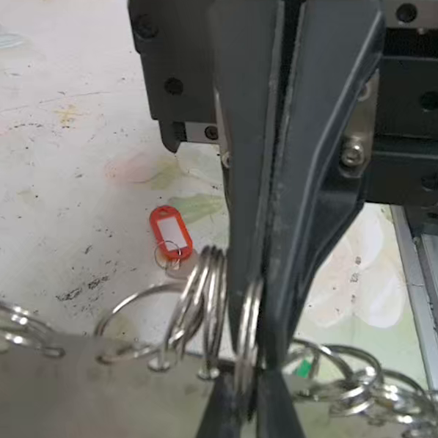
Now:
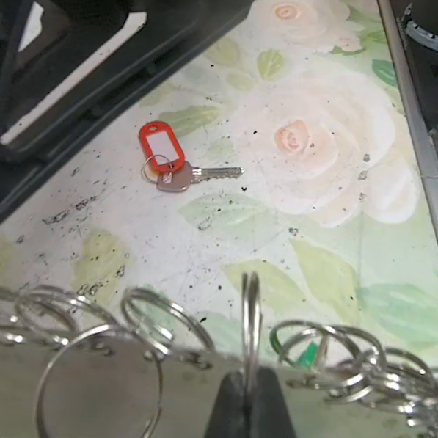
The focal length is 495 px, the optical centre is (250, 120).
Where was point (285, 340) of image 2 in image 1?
hidden
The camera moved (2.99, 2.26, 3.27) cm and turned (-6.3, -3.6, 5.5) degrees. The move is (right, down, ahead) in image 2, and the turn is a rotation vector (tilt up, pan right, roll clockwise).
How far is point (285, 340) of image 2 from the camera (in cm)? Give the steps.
Same point in image 1: hidden, so can't triangulate
Depth by eye ≈ 23.9 cm
